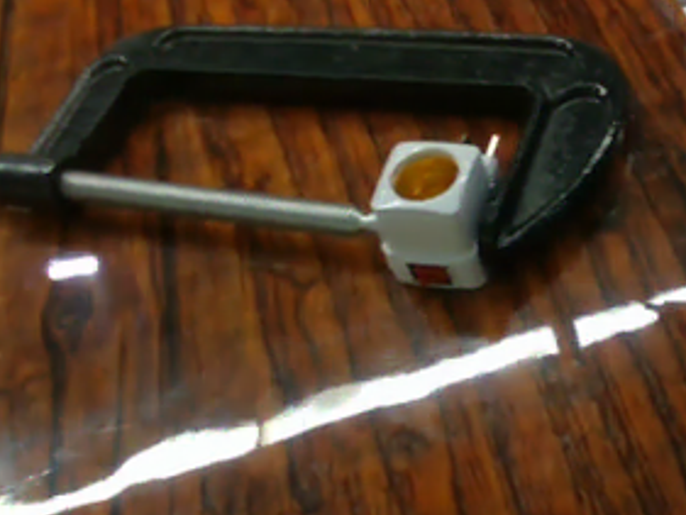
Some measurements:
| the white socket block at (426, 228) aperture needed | 4.3 centimetres |
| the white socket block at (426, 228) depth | 44.5 centimetres |
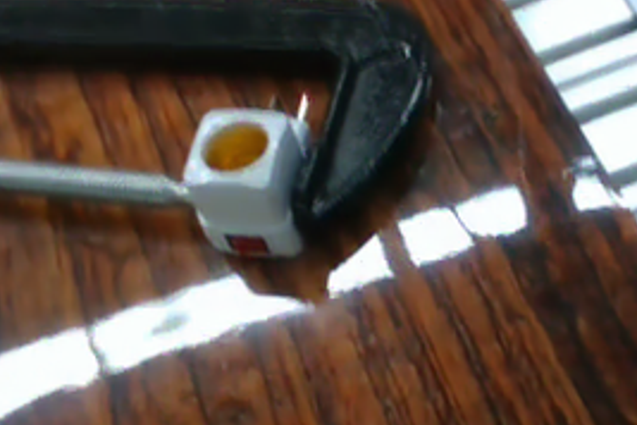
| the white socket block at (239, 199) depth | 44.3 centimetres |
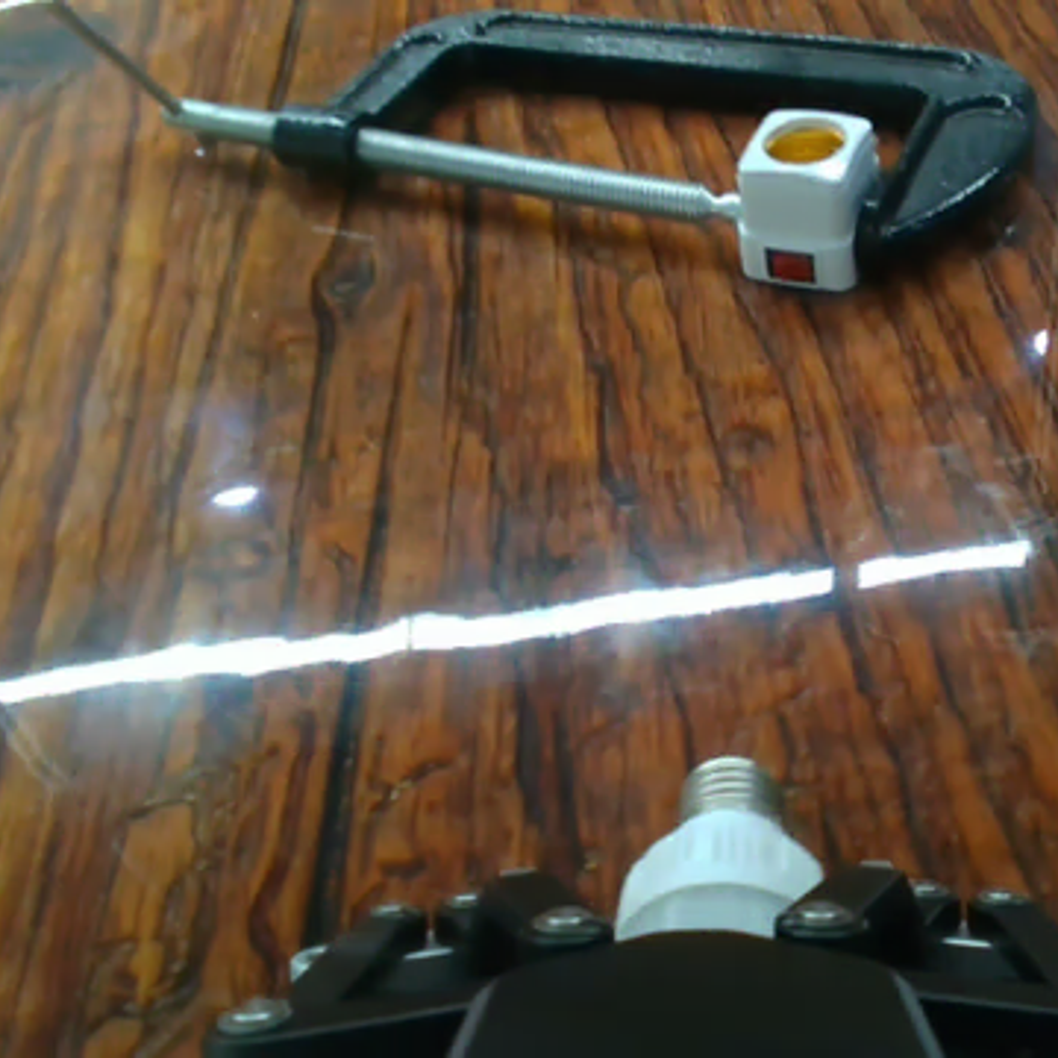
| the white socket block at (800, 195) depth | 45.0 centimetres |
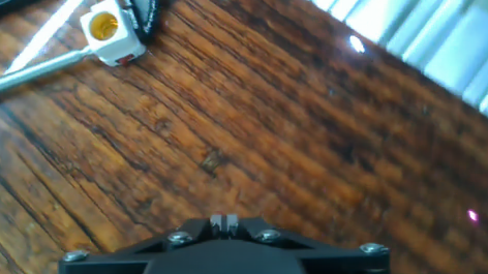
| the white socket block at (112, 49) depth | 44.3 centimetres |
